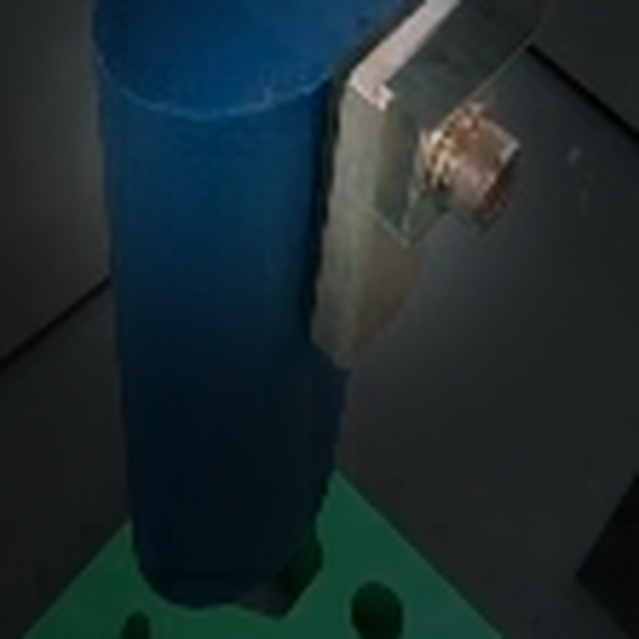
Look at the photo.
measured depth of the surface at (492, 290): 53.3 cm
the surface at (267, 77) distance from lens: 11.3 cm
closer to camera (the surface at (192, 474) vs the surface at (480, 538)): the surface at (192, 474)
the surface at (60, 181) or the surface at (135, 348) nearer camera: the surface at (135, 348)
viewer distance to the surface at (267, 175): 11.7 cm
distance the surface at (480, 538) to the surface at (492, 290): 12.7 cm
